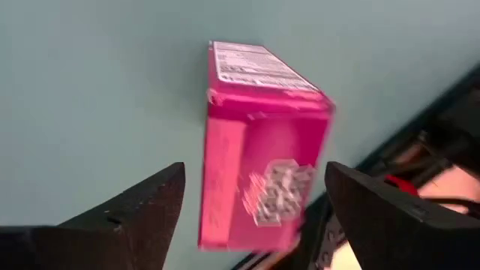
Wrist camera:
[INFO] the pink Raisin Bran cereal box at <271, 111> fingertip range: 4 centimetres
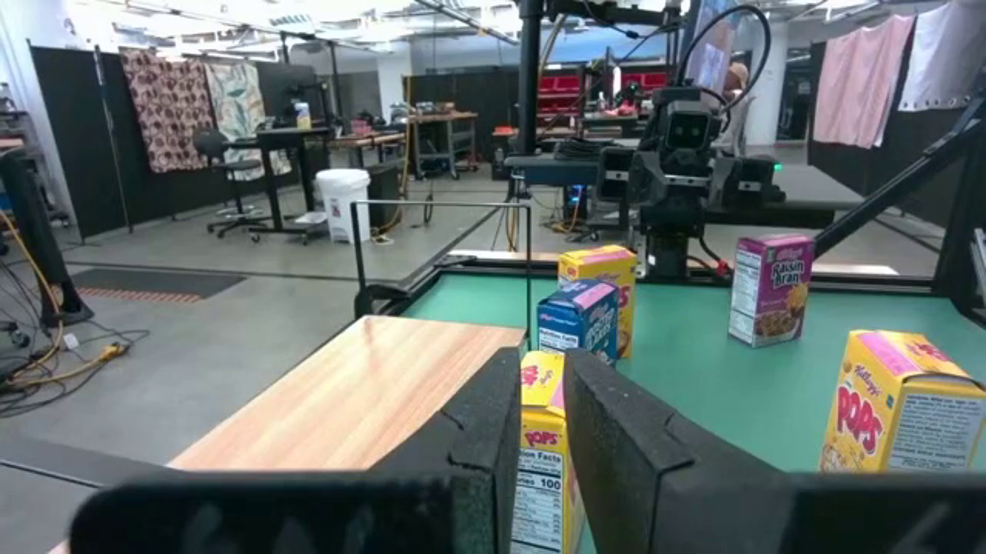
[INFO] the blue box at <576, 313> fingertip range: 28 centimetres
